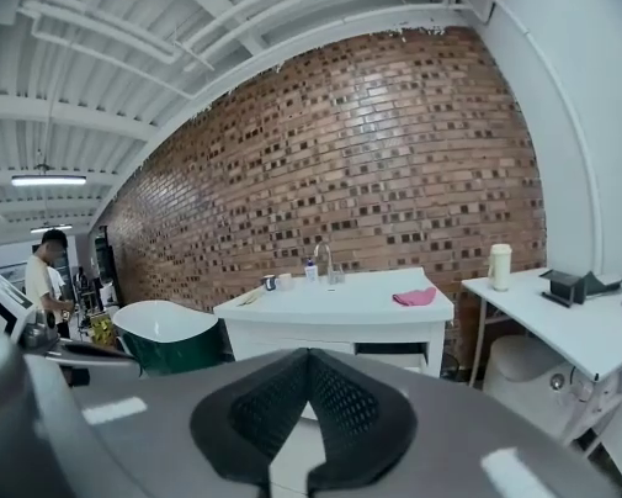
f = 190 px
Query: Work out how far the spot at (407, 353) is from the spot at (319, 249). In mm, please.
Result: 737
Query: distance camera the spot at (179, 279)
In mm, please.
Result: 1690
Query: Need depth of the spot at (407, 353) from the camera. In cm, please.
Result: 60
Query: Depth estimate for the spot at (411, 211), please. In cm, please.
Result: 94
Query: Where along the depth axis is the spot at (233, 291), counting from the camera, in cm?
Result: 143
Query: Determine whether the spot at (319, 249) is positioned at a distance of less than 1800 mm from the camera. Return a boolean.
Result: True
